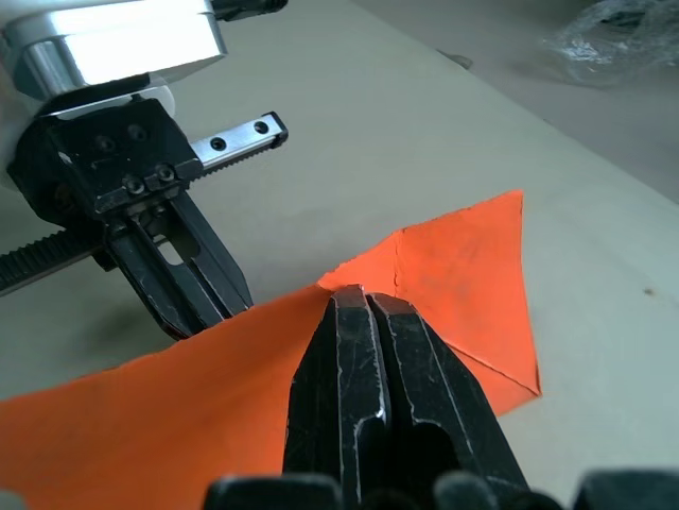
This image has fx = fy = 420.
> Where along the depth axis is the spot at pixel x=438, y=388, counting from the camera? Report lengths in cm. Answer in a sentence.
That's 6.4 cm.
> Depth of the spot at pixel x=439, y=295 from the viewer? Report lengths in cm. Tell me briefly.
14.4 cm or so.
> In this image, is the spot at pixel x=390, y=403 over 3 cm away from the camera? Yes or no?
yes
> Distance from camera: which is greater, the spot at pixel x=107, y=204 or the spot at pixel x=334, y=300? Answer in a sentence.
The spot at pixel x=107, y=204 is more distant.
